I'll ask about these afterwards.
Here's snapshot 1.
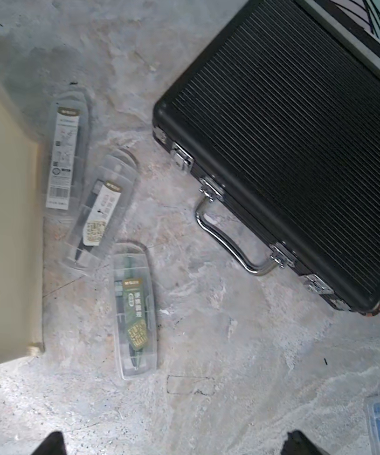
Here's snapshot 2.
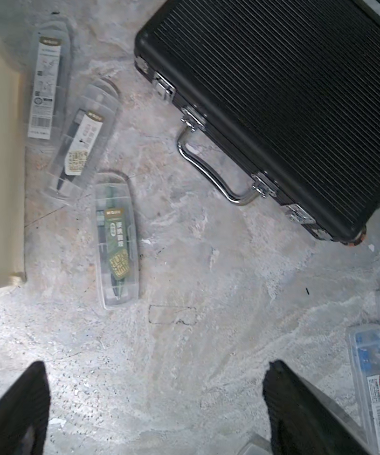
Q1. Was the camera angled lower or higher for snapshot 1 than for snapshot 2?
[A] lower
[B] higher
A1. B

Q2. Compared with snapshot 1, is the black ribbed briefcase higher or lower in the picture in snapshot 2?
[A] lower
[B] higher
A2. B

